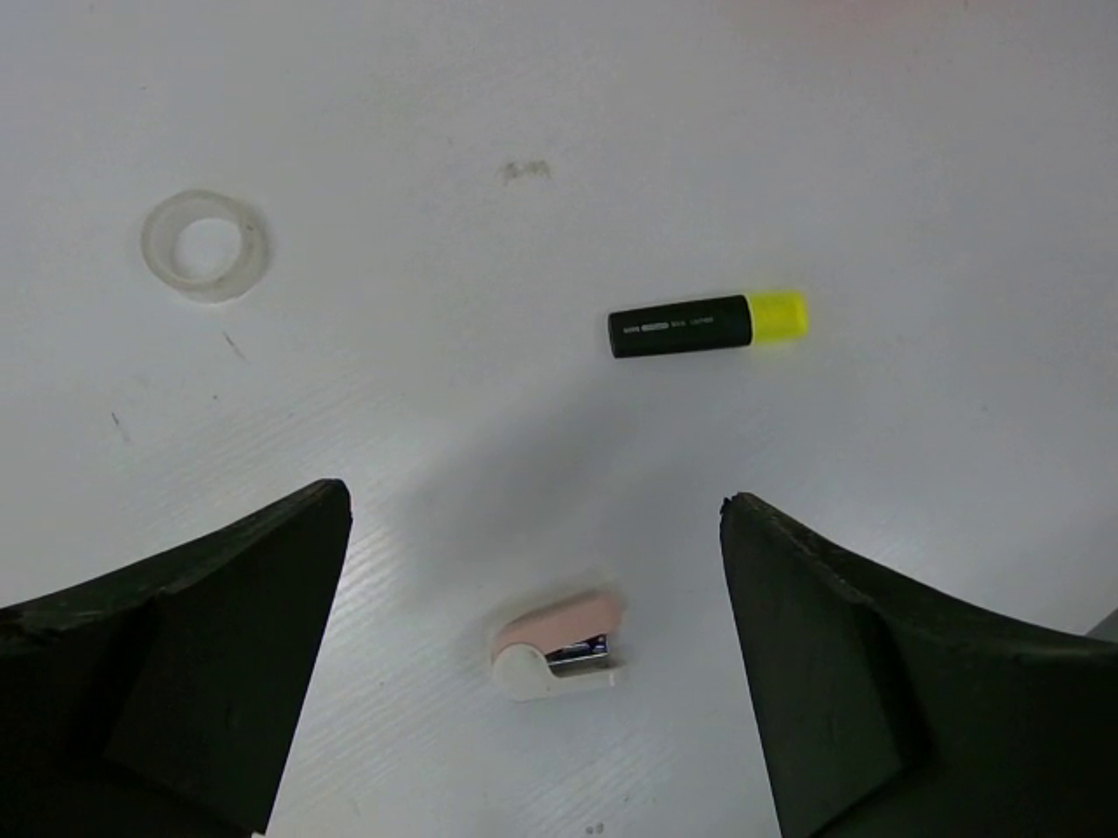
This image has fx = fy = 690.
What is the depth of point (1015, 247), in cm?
40.1
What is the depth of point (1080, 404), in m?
0.396
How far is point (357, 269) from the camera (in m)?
0.347
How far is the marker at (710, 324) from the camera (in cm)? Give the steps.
Real size ~ 10.6 cm
Endpoints: (611, 338), (806, 311)
Apparent size = sqrt((806 - 611)**2 + (338 - 311)**2) = 197 px
Distance = focal length * real size / apparent size = 690 * 10.6 / 197 = 37.1 cm
